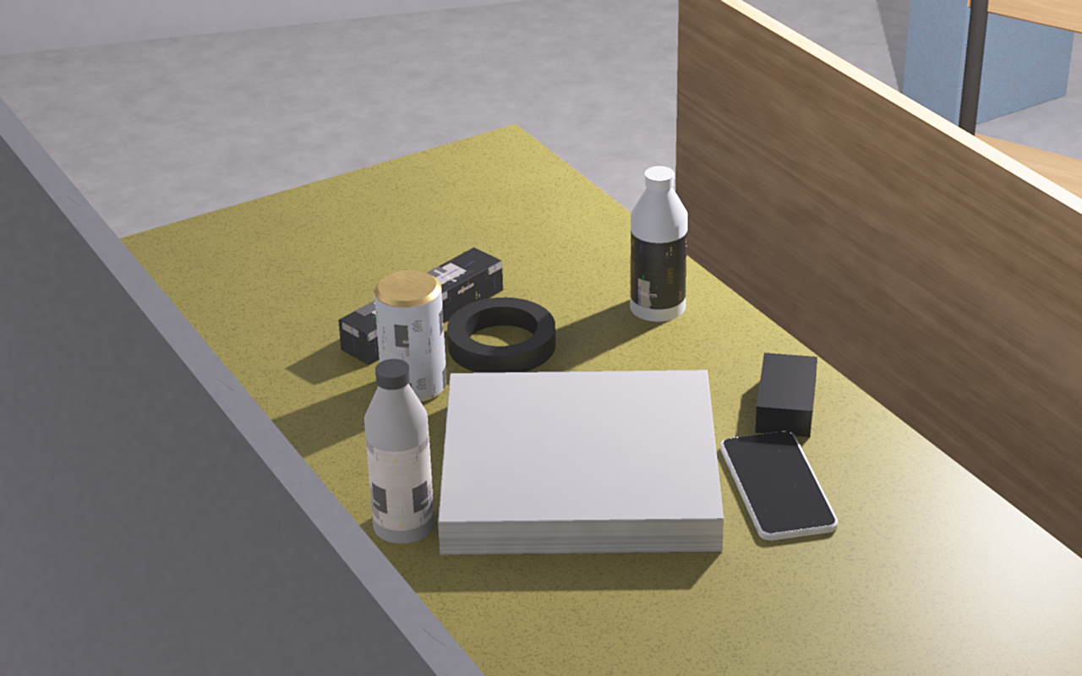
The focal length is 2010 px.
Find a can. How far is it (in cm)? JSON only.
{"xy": [412, 328], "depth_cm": 196.7}
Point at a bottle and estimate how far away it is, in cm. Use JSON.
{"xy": [658, 249], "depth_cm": 209.0}
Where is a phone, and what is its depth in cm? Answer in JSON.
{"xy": [778, 486], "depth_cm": 188.1}
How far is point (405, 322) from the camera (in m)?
1.963
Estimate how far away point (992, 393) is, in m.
2.257
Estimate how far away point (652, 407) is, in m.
1.940
